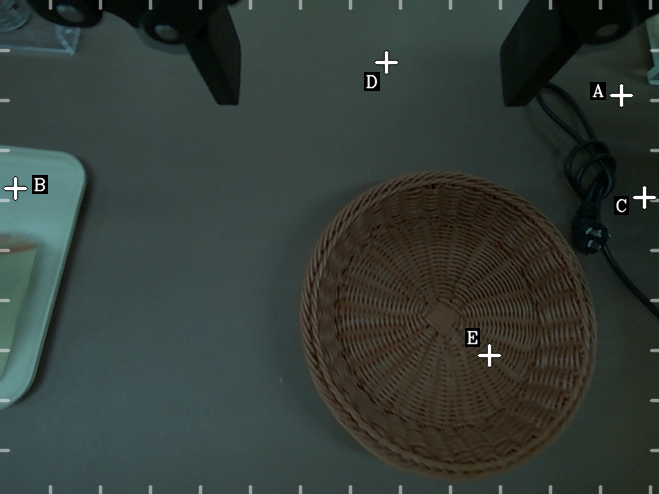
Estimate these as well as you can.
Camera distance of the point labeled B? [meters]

around 0.481 metres

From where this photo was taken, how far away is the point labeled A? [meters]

around 0.572 metres

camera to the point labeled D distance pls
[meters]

around 0.559 metres

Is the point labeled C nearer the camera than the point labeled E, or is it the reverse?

the point labeled E

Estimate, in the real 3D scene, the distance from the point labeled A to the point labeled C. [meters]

around 0.141 metres

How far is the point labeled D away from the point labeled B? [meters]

around 0.452 metres

